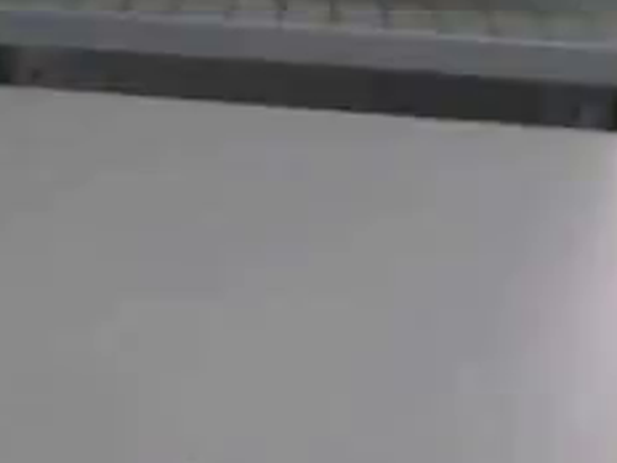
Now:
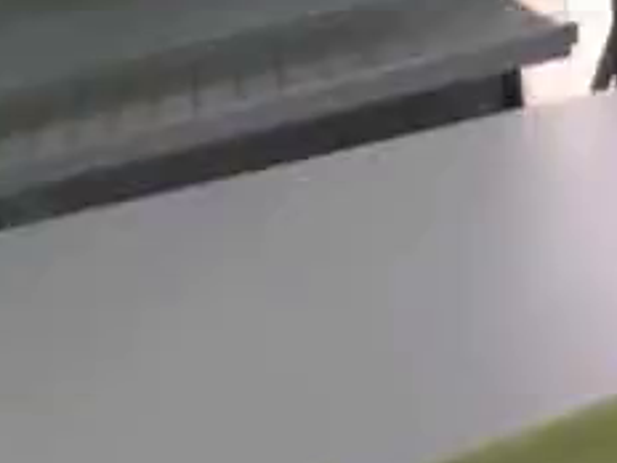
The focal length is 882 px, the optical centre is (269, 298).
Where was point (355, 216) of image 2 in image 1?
[508, 221]
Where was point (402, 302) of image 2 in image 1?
[592, 386]
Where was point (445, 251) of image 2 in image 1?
out of view
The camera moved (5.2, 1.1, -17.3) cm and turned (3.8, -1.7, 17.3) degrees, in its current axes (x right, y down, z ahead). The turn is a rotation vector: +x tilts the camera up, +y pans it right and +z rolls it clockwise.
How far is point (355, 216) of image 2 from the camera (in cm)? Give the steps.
Match in image 1: (508, 221)
Lens distortion: small
Without the rotation = (508, 221) rotated by (-3.8, 1.7, -17.3) degrees = (509, 207)
Parallax in x = 509 - 355 = 154 px
Pixels from centre = 509 - 269 = 240 px
Depth = (focal length × move right - pixels from centre × move ahead) / parallax = (882 × 5.2 - 240 × (-17.3)) / 154 = (4586.4 - (-4152)) / 154 = 8738.4 / 154 = 56.7 cm
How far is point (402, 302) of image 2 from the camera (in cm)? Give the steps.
Match in image 1: (592, 386)
Lens distortion: small
Without the rotation = (592, 386) rotated by (-3.8, 1.7, -17.3) degrees = (644, 340)
Parallax in x = 644 - 402 = 242 px
Pixels from centre = 644 - 269 = 375 px
Depth = (focal length × move right - pixels from centre × move ahead) / parallax = (882 × 5.2 - 375 × (-17.3)) / 242 = (4586.4 - (-6487.5)) / 242 = 11073.9 / 242 = 45.8 cm
